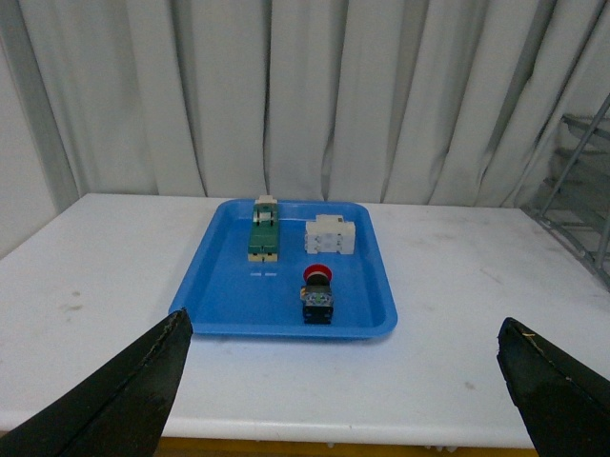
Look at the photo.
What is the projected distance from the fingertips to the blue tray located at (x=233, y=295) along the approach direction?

13in along the approach axis.

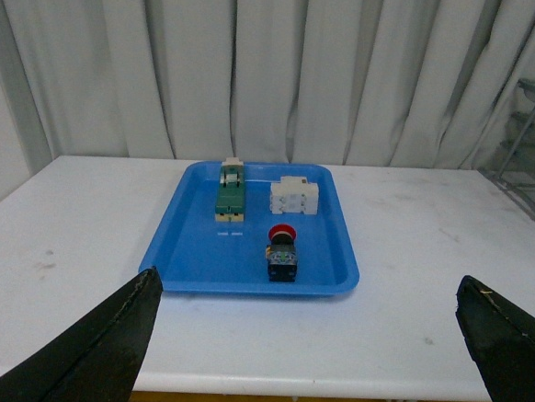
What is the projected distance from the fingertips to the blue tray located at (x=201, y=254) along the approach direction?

13in along the approach axis.

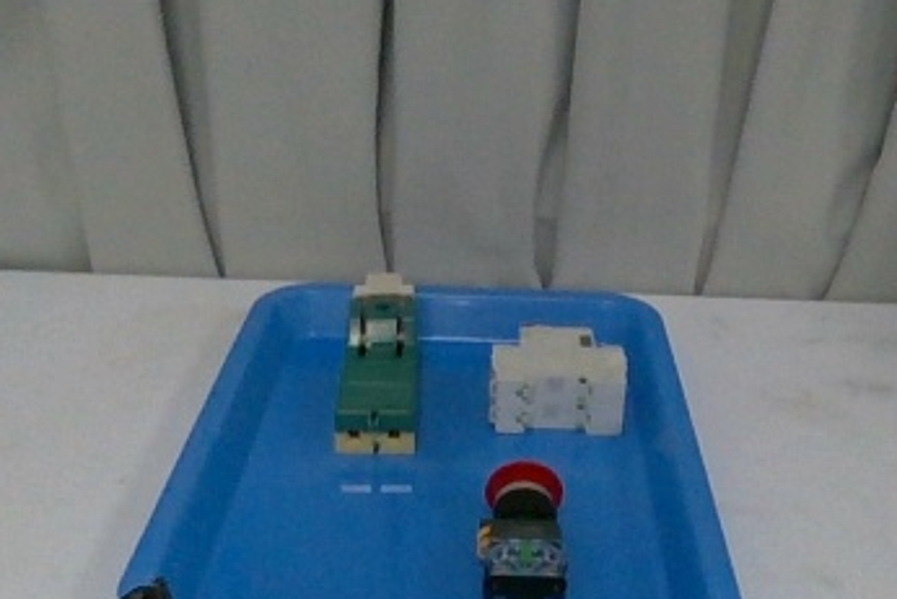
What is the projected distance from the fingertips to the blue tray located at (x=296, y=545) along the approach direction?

13in along the approach axis.

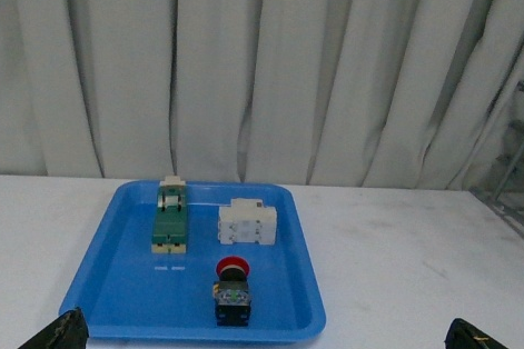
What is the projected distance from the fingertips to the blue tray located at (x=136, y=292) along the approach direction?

13in along the approach axis.

